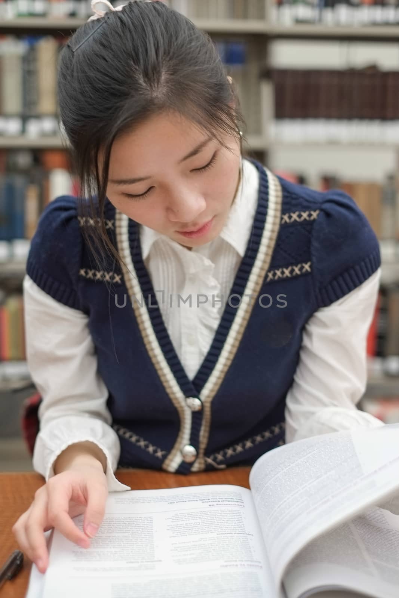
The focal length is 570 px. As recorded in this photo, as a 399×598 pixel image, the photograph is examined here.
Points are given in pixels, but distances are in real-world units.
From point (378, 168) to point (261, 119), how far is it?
31.4 inches

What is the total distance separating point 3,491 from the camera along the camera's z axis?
71 cm

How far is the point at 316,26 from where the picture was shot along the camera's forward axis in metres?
1.86

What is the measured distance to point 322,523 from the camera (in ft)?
1.56

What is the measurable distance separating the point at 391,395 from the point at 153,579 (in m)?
1.76

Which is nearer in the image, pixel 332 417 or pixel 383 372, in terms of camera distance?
pixel 332 417

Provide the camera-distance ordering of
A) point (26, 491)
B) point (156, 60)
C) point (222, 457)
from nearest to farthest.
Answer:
1. point (156, 60)
2. point (26, 491)
3. point (222, 457)

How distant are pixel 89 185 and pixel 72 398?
0.33m

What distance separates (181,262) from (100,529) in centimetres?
38

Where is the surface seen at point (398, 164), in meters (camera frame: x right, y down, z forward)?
(0.81, -0.55, 2.33)

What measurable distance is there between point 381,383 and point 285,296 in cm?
133

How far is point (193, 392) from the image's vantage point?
791mm

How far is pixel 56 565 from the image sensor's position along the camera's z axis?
21.0 inches

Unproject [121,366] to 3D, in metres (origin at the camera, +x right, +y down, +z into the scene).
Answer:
(-0.11, 0.10, 0.82)

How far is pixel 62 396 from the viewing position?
83 cm

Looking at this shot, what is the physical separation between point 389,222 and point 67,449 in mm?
1542

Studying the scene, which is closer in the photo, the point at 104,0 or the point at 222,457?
the point at 104,0

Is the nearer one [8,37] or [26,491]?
[26,491]

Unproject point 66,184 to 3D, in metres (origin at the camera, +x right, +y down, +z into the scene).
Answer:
(-0.45, -0.39, 1.96)

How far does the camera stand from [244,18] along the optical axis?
1.90 metres

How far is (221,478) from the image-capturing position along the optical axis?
732mm

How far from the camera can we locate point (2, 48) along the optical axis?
1.92 metres

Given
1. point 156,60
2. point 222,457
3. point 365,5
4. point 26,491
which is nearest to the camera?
point 156,60
